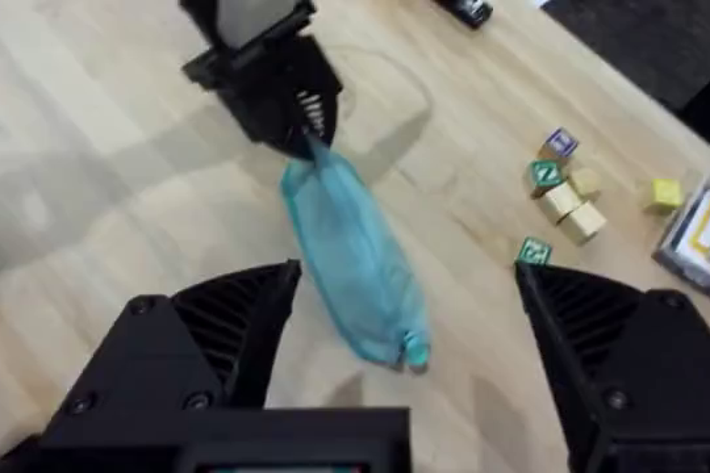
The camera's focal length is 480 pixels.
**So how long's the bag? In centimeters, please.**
Around 20.5 cm.

